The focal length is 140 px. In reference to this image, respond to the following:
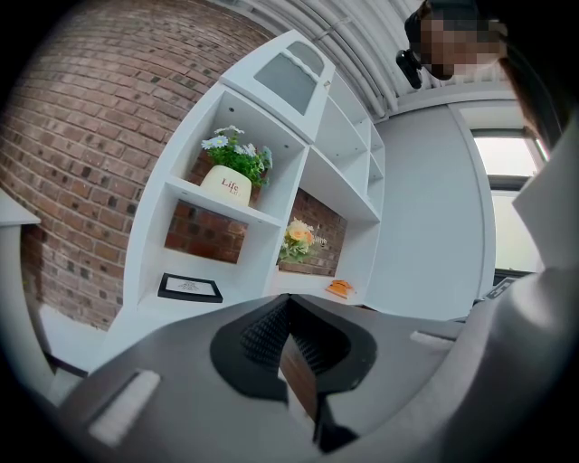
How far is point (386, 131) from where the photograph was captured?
3.942 feet

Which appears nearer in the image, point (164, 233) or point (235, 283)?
point (164, 233)

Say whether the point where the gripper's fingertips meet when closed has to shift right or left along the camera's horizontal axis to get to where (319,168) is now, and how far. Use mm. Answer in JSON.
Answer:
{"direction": "right", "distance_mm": 103}

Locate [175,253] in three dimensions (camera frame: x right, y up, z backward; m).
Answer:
(-0.367, -0.080, -0.361)

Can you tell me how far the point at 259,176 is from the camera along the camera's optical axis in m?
0.35

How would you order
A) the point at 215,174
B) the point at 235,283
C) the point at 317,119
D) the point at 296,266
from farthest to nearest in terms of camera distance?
the point at 296,266
the point at 235,283
the point at 317,119
the point at 215,174

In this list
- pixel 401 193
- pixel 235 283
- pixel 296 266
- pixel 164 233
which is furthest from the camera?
pixel 401 193

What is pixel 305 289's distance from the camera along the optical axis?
2.274 feet

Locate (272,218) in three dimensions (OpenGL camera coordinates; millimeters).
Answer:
(-39, 25, -319)

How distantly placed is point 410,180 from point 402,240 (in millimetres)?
554

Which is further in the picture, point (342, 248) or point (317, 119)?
point (342, 248)

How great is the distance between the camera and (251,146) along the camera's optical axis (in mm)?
322

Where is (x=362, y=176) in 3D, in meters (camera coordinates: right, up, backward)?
(0.379, 0.271, -0.638)

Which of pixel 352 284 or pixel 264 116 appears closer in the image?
pixel 264 116

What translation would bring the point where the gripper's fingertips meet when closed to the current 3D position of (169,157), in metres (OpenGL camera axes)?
(-0.218, 0.178, -0.068)

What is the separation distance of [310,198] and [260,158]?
21.38 inches

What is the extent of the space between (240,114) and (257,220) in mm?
281

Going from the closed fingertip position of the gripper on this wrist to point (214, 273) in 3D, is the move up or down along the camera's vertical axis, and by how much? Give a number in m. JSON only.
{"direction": "down", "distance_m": 0.100}

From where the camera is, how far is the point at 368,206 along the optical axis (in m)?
0.65

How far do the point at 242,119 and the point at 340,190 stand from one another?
1.550ft

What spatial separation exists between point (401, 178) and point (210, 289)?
154.4 centimetres

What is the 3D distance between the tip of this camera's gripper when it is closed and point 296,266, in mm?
708

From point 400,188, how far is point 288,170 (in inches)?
46.34

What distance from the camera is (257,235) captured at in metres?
0.40

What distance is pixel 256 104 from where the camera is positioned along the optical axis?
0.847 feet

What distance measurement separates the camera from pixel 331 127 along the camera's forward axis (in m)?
0.58

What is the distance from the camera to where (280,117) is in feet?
0.96
